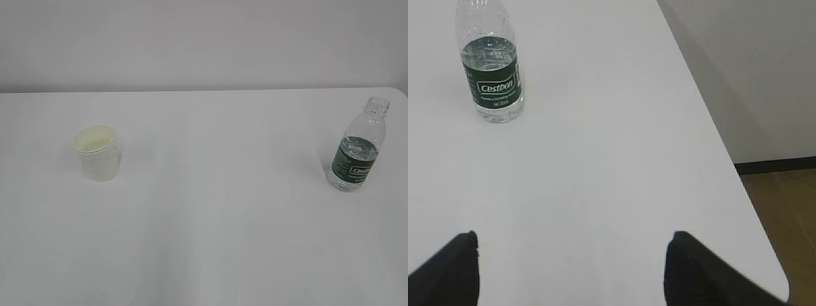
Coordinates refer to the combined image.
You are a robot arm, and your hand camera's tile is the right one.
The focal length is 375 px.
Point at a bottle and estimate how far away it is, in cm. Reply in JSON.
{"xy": [488, 61], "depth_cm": 37.3}
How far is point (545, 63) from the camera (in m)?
0.51
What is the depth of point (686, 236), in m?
0.11
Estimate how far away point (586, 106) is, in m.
0.46
